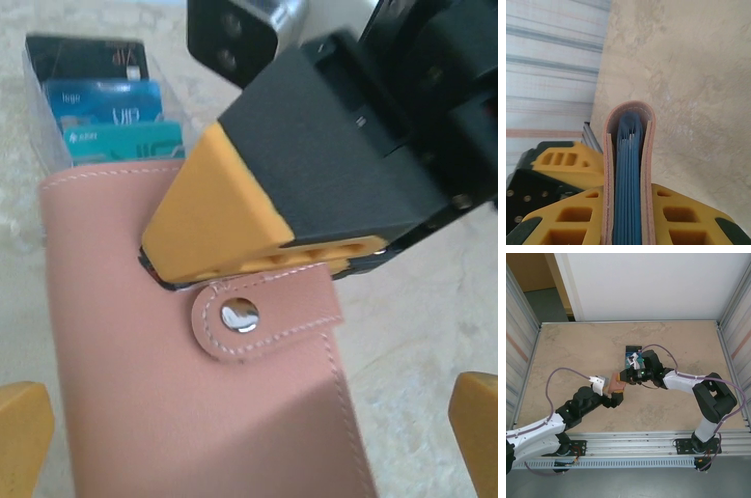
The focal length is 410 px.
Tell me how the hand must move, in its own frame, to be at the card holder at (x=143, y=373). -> 1.0 inches left, 0.1 inches up, 0.2 inches forward.
